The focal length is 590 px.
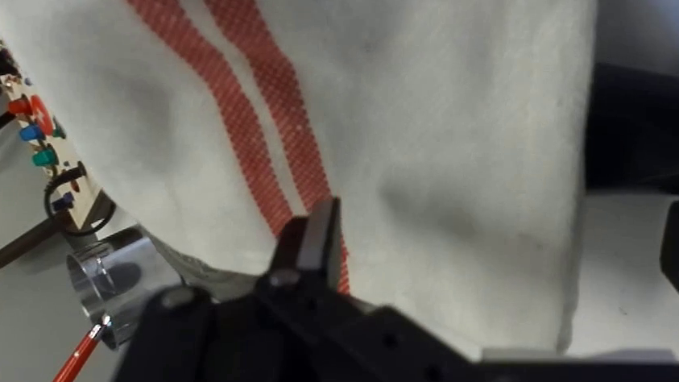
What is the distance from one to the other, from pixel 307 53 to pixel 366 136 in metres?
0.030

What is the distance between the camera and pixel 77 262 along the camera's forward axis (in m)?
0.538

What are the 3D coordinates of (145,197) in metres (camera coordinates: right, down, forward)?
(-0.065, 0.002, 0.206)

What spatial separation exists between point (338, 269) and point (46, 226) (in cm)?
166.8

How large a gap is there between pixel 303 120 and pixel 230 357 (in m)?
0.067

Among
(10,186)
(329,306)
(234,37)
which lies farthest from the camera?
(10,186)

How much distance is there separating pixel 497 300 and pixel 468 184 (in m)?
0.035

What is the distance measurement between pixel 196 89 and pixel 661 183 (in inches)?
4.68

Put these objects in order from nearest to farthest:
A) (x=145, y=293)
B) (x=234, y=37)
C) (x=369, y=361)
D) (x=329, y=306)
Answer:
(x=369, y=361), (x=329, y=306), (x=234, y=37), (x=145, y=293)

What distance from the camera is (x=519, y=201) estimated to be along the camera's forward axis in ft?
0.484

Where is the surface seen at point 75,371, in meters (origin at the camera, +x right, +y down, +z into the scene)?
(-0.234, 0.160, 0.560)

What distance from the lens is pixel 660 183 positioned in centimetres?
13.7

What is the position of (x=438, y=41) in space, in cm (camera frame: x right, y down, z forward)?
(2.3, -3.5, 13.4)

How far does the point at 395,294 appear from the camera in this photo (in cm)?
18.7

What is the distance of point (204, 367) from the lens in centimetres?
10.0

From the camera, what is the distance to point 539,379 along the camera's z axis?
0.298 ft

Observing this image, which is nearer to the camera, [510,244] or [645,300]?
[510,244]

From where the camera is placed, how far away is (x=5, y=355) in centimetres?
145.9

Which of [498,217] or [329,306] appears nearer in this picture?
[329,306]

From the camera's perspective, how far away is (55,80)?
152 millimetres

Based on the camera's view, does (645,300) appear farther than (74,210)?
No

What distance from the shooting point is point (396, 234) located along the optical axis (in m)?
0.175
